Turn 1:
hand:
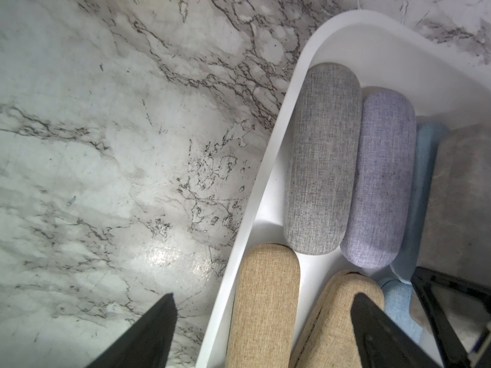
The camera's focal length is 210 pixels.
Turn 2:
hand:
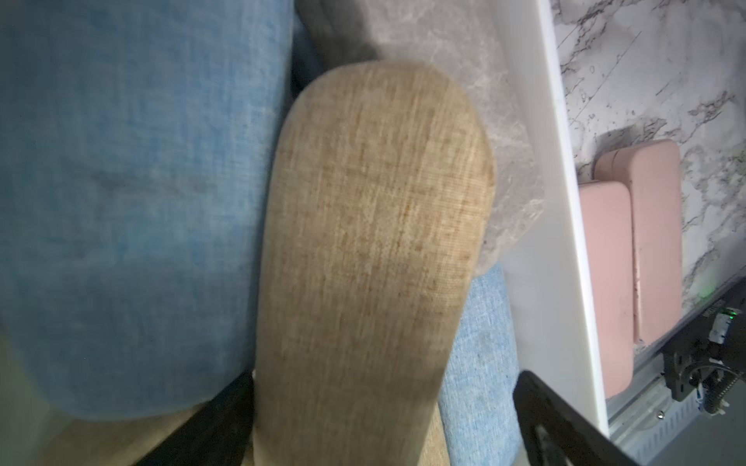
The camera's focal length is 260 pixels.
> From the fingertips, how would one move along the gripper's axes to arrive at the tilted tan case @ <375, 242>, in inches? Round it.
left 0 in, up 2 in, forward 0 in
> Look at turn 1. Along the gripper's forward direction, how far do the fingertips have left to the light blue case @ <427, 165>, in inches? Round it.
5 in
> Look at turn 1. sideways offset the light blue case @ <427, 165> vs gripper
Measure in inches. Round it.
right 6 in
